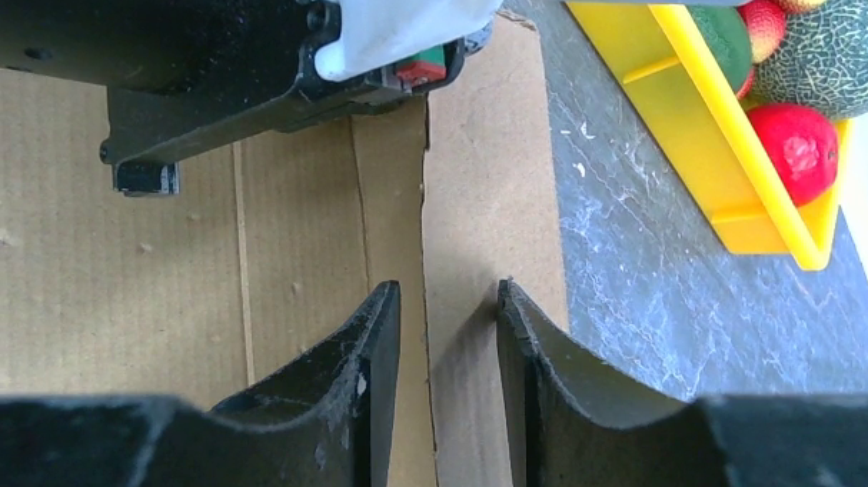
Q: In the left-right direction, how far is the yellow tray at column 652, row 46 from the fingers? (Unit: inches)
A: Should be 4.5 in to the right.
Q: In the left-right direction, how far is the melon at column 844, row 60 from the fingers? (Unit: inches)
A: Should be 10.6 in to the right.
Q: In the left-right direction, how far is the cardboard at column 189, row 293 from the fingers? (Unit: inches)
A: Should be 3.3 in to the left.
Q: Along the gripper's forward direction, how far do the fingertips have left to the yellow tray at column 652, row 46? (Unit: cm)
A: 19.4 cm.
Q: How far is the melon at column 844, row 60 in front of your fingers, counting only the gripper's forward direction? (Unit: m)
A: 0.241 m.
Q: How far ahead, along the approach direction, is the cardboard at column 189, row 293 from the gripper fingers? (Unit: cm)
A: Around 2.0 cm forward.
